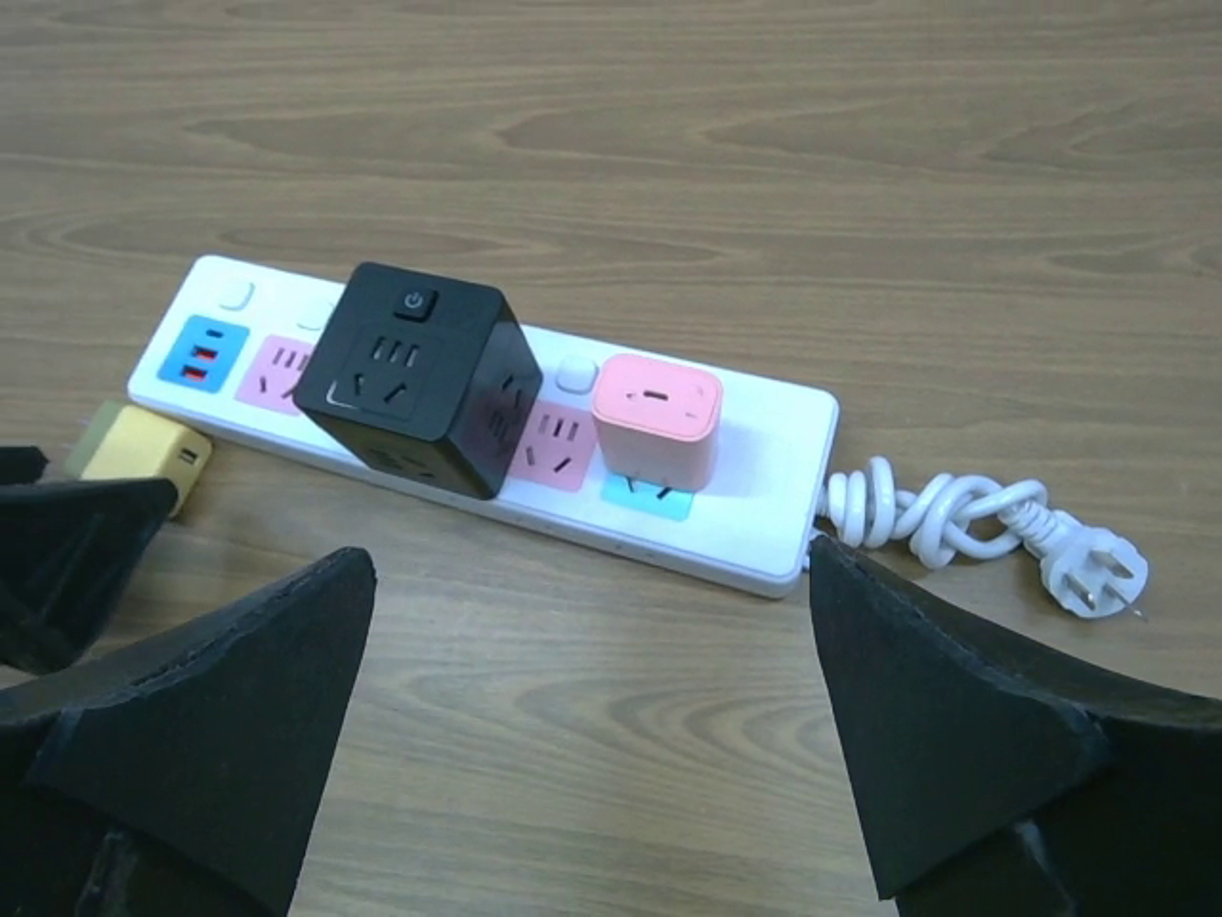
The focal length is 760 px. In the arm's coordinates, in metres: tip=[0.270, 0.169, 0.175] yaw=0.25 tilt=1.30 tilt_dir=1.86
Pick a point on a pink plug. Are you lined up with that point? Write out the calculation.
Pink plug: pixel (655, 405)
Going straight down, the gripper lands at: (658, 678)
Offset right in the picture ≈ 0.009 m
Offset up in the picture ≈ 0.075 m
Picture right, in the arm's axes = (cos(yaw), sin(yaw)) = (cos(0.25), sin(0.25)) = (0.969, 0.247)
Picture up, in the arm's axes = (-sin(yaw), cos(yaw)) = (-0.247, 0.969)
Move = offset right × picture right + offset up × picture up = 0.009 × (0.969, 0.247) + 0.075 × (-0.247, 0.969) = (-0.010, 0.075) m
Target = tip + move = (0.270, 0.169) + (-0.010, 0.075) = (0.260, 0.244) m
Distance to move = √((-0.010)² + 0.075²) = 0.076 m
Lined up (within 0.02 m)? 0.076 ≥ 0.02, so no
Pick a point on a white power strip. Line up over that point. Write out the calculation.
White power strip: pixel (739, 533)
Going straight down, the gripper lands at: (658, 678)
Offset right in the picture ≈ 0.034 m
Offset up in the picture ≈ 0.045 m
Picture right, in the arm's axes = (cos(yaw), sin(yaw)) = (cos(0.25), sin(0.25)) = (0.969, 0.247)
Picture up, in the arm's axes = (-sin(yaw), cos(yaw)) = (-0.247, 0.969)
Move = offset right × picture right + offset up × picture up = 0.034 × (0.969, 0.247) + 0.045 × (-0.247, 0.969) = (0.022, 0.052) m
Target = tip + move = (0.270, 0.169) + (0.022, 0.052) = (0.292, 0.221) m
Distance to move = √(0.022² + 0.052²) = 0.056 m
Already lined up (within 0.02 m)? 0.056 ≥ 0.02, so no
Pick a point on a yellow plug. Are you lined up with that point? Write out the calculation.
Yellow plug: pixel (128, 440)
Going straight down, the gripper lands at: (658, 678)
Offset right in the picture ≈ -0.224 m
Offset up in the picture ≈ 0.101 m
Picture right, in the arm's axes = (cos(yaw), sin(yaw)) = (cos(0.25), sin(0.25)) = (0.969, 0.247)
Picture up, in the arm's axes = (-sin(yaw), cos(yaw)) = (-0.247, 0.969)
Move = offset right × picture right + offset up × picture up = -0.224 × (0.969, 0.247) + 0.101 × (-0.247, 0.969) = (-0.242, 0.043) m
Target = tip + move = (0.270, 0.169) + (-0.242, 0.043) = (0.028, 0.212) m
Distance to move = √((-0.242)² + 0.043²) = 0.246 m
Lined up (within 0.02 m)? 0.246 ≥ 0.02, so no
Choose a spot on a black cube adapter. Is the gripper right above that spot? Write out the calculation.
Black cube adapter: pixel (422, 377)
Going straight down, the gripper lands at: (658, 678)
Offset right in the picture ≈ -0.065 m
Offset up in the picture ≈ 0.083 m
Picture right, in the arm's axes = (cos(yaw), sin(yaw)) = (cos(0.25), sin(0.25)) = (0.969, 0.247)
Picture up, in the arm's axes = (-sin(yaw), cos(yaw)) = (-0.247, 0.969)
Move = offset right × picture right + offset up × picture up = -0.065 × (0.969, 0.247) + 0.083 × (-0.247, 0.969) = (-0.083, 0.064) m
Target = tip + move = (0.270, 0.169) + (-0.083, 0.064) = (0.187, 0.233) m
Distance to move = √((-0.083)² + 0.064²) = 0.105 m
Lined up (within 0.02 m)? 0.105 ≥ 0.02, so no
